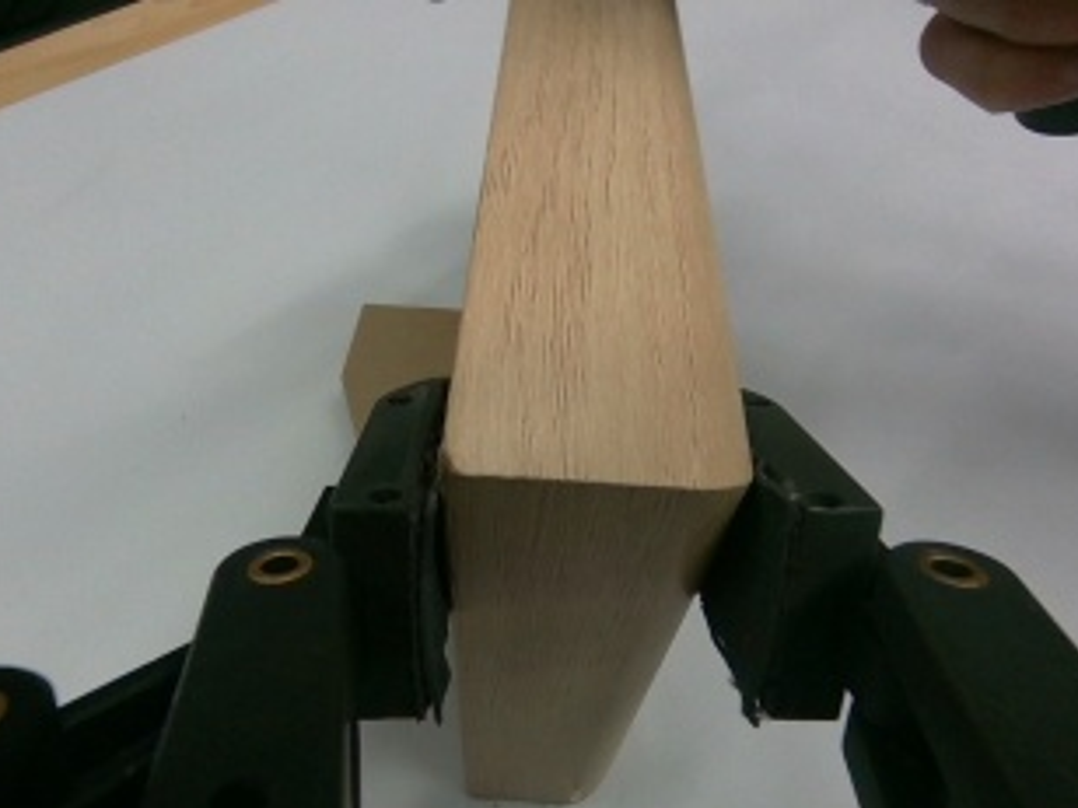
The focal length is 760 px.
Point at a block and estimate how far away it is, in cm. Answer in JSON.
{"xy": [600, 264], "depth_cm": 9.1}
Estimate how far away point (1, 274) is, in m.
0.262
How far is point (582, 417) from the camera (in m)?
0.078
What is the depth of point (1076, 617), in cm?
18.9
